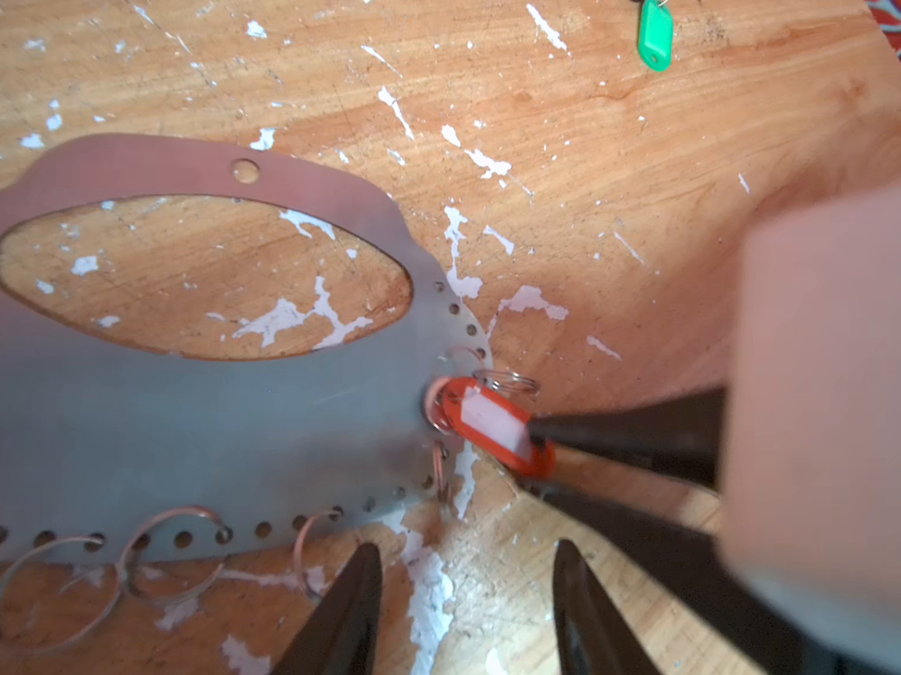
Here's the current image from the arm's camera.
1. Which has the larger depth value, the green tag or the orange-tagged key?
the green tag
2. Determine whether the orange-tagged key is narrower than 2 inches. Return a boolean.
true
